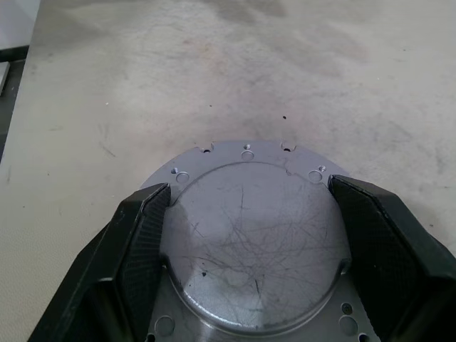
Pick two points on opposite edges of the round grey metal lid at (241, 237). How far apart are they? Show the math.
True size ≈ 5.8 cm
Edge pixels: (162, 241), (345, 233)
Apparent size = √((345 - 162)² + (241 - 233)²) = 183 px
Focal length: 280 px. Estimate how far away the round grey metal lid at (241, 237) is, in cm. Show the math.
Distance = focal length · true size / apparent size = 280 · 5.8 / 183 = 8.9 cm
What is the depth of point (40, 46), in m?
0.21
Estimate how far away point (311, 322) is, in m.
0.08
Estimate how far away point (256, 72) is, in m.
0.19
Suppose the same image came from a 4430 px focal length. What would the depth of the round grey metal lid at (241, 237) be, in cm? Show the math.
Distance = focal length · true size / apparent size = 4430 · 5.8 / 183 = 140.4 cm
